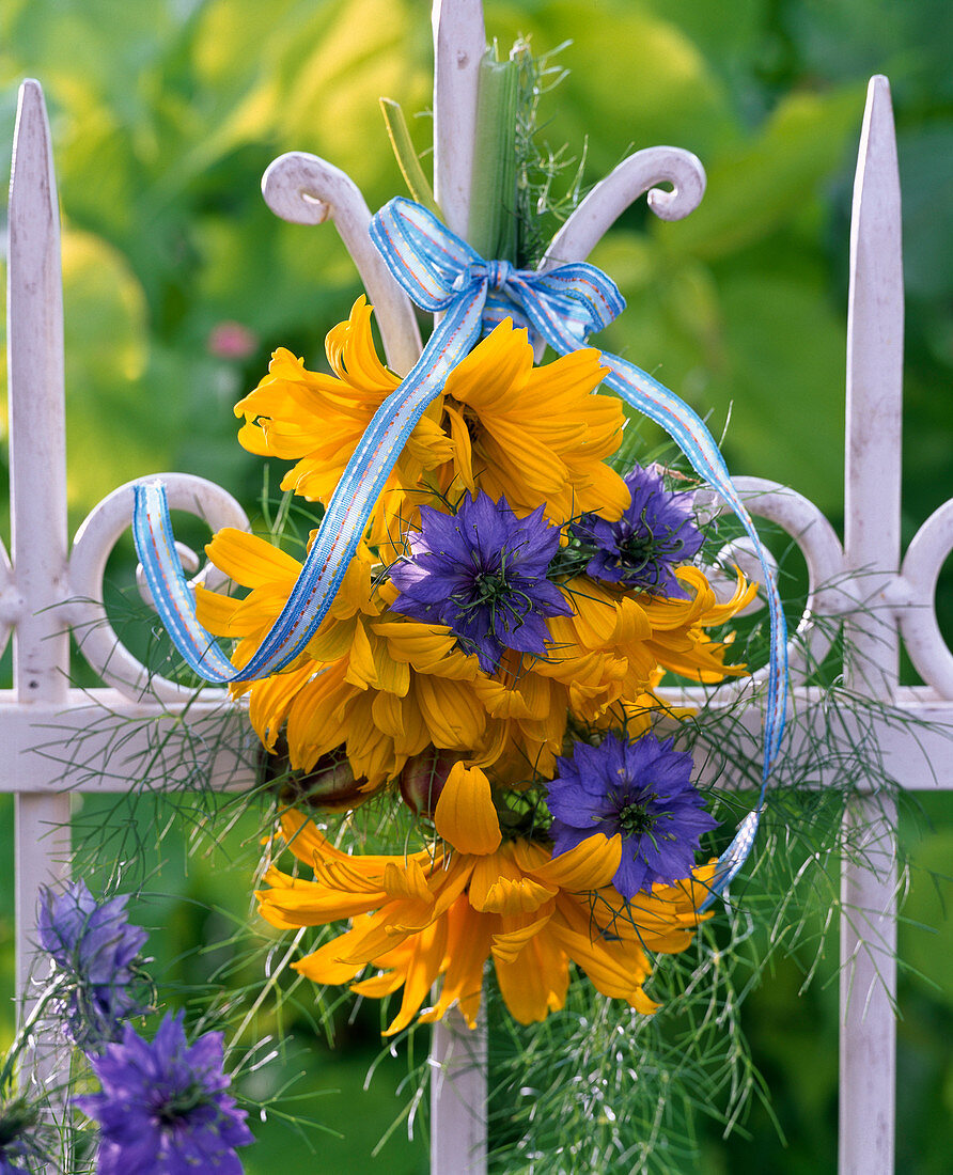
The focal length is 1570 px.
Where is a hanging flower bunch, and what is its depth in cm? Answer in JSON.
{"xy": [485, 680], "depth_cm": 39.7}
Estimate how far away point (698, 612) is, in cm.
41.5
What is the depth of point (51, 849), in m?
0.504
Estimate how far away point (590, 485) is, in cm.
40.8
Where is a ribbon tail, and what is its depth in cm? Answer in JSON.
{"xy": [330, 531], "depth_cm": 39.2}
